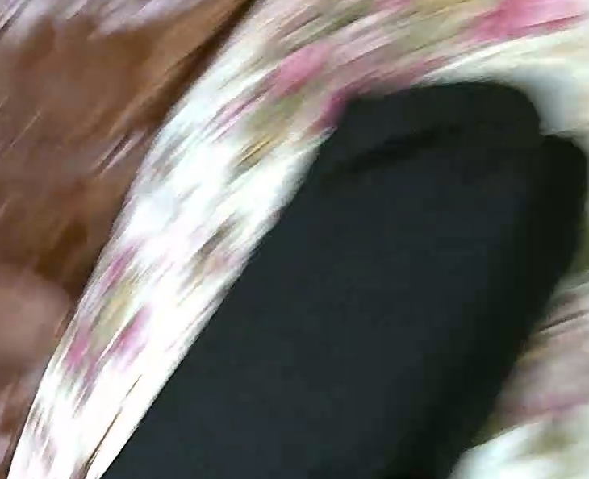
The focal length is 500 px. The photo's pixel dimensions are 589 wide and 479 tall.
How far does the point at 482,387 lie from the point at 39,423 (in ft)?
1.75

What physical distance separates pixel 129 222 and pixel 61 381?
0.603 feet

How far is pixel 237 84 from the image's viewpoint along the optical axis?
0.37 m

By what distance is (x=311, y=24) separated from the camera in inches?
11.97

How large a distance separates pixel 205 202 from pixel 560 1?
0.821 ft

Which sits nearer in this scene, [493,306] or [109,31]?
[493,306]

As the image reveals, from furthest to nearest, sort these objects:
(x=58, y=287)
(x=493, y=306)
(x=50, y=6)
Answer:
(x=58, y=287), (x=50, y=6), (x=493, y=306)

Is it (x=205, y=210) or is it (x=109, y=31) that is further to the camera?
(x=109, y=31)

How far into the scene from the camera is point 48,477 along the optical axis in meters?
0.39

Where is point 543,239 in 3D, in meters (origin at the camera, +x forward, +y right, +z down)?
(0.119, 0.065, -0.003)

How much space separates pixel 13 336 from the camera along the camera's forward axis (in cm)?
54.4

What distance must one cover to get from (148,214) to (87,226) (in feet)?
0.58

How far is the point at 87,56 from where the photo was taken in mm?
465

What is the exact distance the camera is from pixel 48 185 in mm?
523

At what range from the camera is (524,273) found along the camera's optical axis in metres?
0.12

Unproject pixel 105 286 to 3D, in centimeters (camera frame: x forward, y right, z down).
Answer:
(46.0, -18.4, 4.2)

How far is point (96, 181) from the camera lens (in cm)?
55.2

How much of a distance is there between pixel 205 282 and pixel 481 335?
0.19 m

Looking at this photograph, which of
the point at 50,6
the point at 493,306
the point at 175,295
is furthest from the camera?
the point at 50,6

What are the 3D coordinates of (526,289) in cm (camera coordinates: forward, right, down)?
(11.7, 5.9, 1.0)

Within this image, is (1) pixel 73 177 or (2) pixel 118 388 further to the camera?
(1) pixel 73 177

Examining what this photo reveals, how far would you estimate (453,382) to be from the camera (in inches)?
4.70

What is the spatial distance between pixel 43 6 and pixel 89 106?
0.470ft
